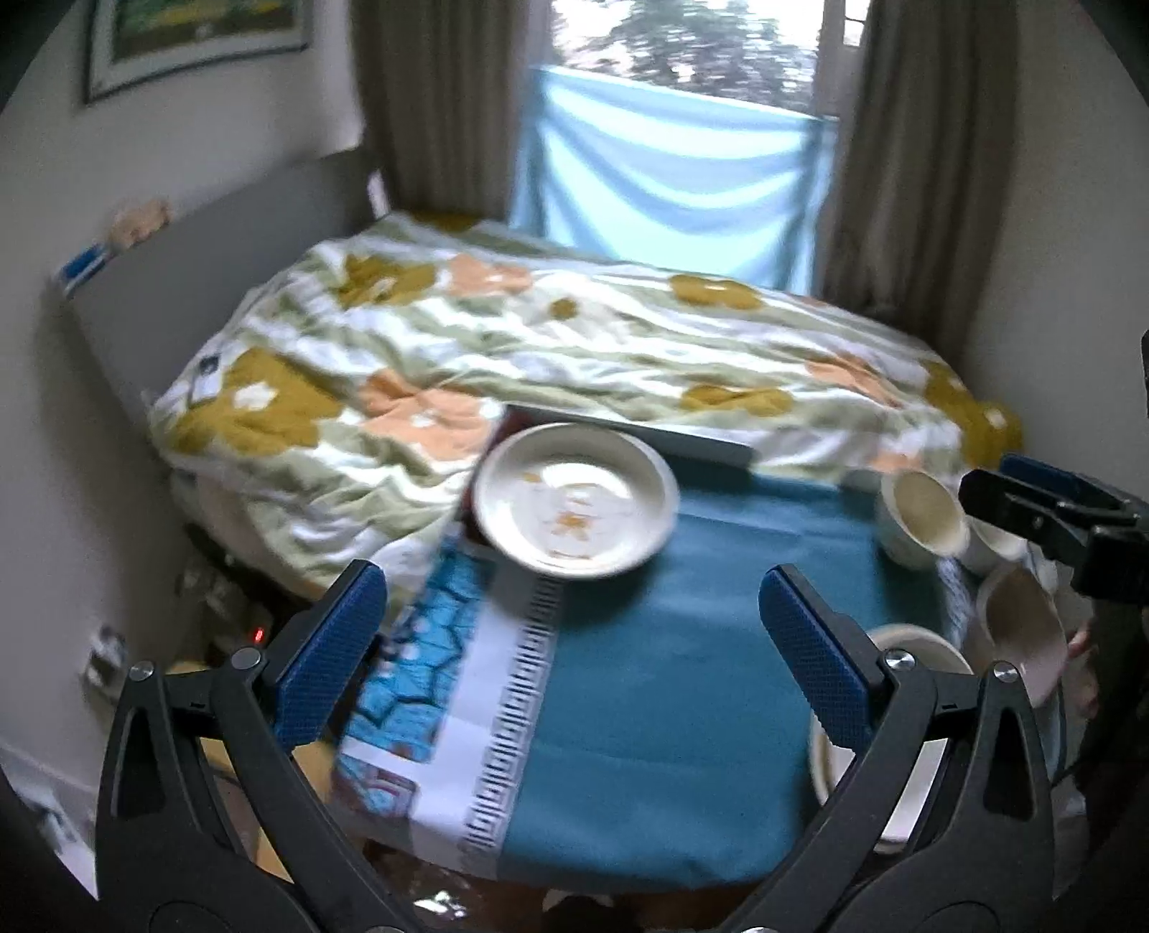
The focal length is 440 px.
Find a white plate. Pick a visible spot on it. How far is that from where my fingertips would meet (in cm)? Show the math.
Where the fingertips would meet: at (574, 553), depth ≈ 13.1 cm
White plate: at (572, 500), depth ≈ 41.0 cm
Forward = object depth - fingertip depth = 41.0 - 13.1 = 27.9 cm
Right of the fingertips ≈ -0.2 cm
Down from the fingertips ≈ 2.3 cm
Straight-line distance = √(forward² + right² + down²) = √(27.9² + (-0.2)² + 2.3²) = 28.0 cm
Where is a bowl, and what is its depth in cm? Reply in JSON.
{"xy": [887, 639], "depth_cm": 26.5}
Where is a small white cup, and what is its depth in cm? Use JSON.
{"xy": [919, 519], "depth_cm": 37.3}
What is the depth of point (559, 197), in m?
1.37
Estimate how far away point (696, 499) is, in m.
0.42
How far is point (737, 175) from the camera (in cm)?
120.1
